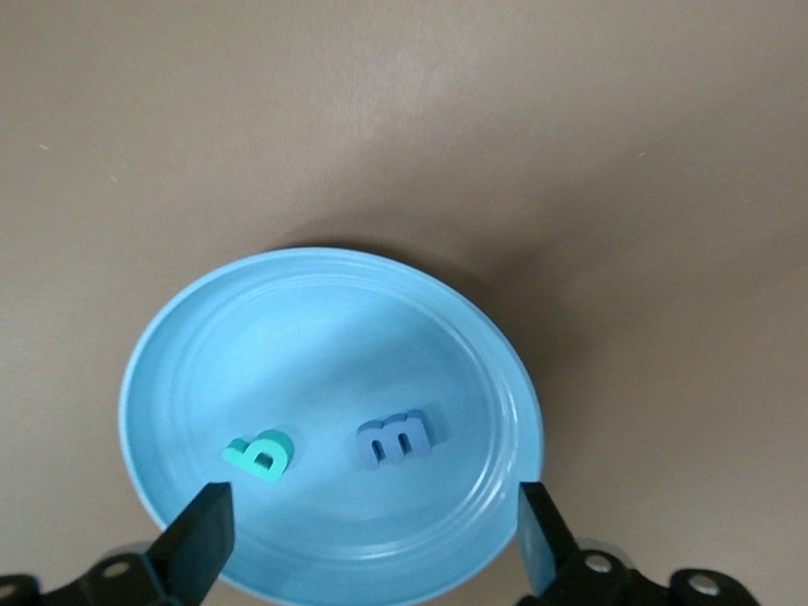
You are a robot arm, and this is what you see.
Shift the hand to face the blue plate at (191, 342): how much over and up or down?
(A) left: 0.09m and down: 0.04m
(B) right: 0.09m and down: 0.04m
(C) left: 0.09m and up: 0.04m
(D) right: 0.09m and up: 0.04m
C

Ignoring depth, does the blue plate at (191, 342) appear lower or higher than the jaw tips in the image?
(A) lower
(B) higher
B

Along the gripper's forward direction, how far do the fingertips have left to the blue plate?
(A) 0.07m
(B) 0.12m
A

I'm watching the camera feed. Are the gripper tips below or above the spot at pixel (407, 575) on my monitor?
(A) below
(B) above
B

